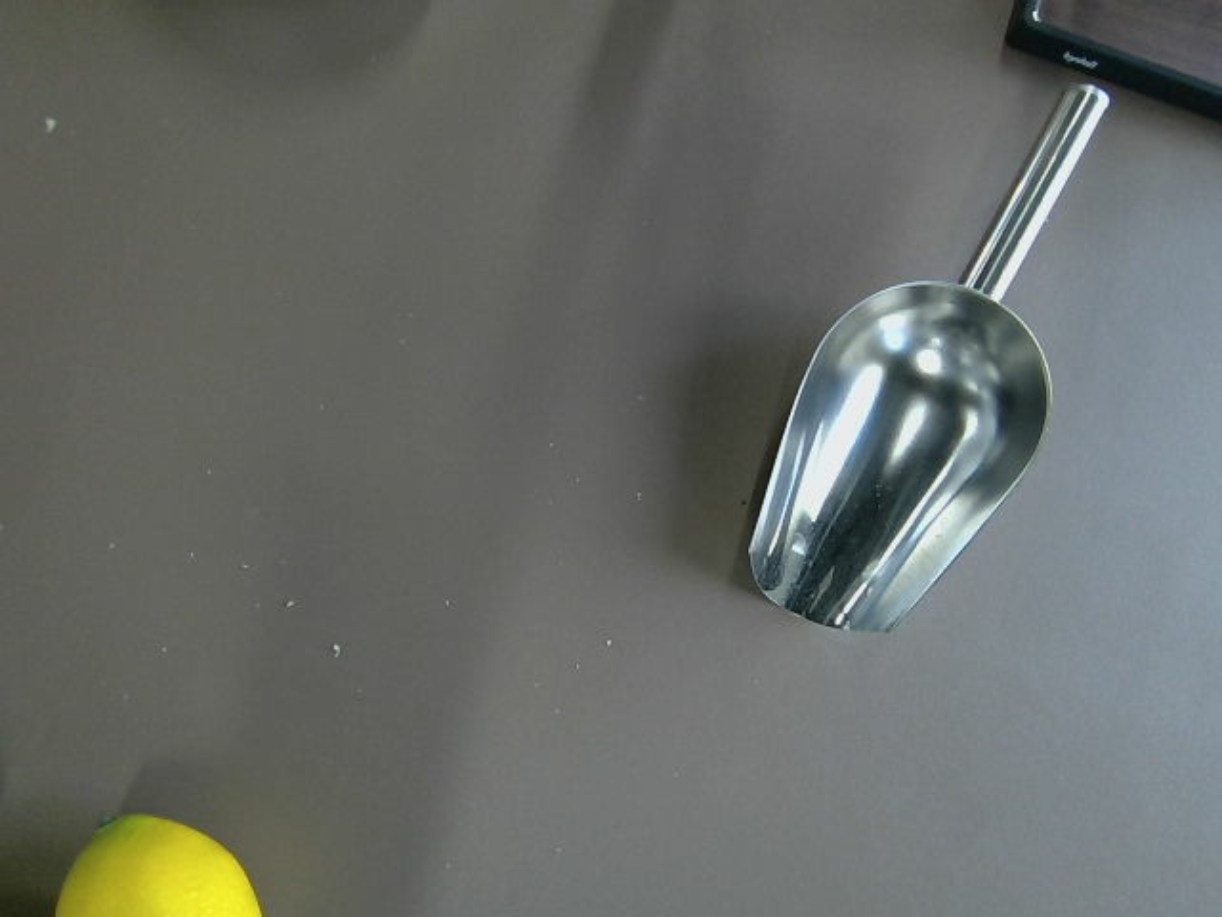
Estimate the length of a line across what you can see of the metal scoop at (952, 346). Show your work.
Physical size ≈ 23.5 cm
Endpoints: (816, 620), (1082, 87)
Apparent size = sqrt((1082 - 816)^2 + (620 - 87)^2) = 596 px
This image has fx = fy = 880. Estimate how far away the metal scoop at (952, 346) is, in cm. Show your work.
Distance = focal length * physical size / apparent size = 880 * 23.5 / 596 = 34.7 cm
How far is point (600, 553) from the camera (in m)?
0.38
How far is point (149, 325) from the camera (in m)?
0.37
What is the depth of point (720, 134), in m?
0.39
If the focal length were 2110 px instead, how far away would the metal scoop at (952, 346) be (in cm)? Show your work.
Distance = focal length * physical size / apparent size = 2110 * 23.5 / 596 = 83.2 cm
